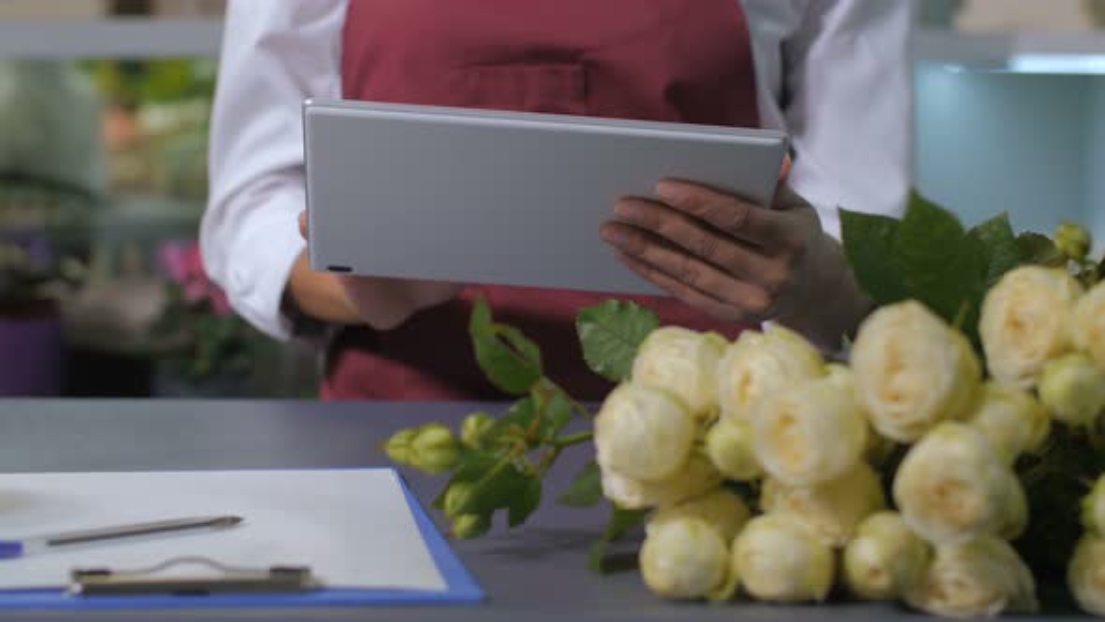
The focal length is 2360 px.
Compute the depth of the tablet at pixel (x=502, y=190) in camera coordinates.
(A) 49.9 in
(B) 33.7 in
A

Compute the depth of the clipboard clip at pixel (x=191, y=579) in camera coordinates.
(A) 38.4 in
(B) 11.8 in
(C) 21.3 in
A

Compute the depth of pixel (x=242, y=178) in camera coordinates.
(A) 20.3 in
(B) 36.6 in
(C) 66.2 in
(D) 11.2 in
C

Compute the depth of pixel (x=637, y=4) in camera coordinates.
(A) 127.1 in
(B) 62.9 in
B

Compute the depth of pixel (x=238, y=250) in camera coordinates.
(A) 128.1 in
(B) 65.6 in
B

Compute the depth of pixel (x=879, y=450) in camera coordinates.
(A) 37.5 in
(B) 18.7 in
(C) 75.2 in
A

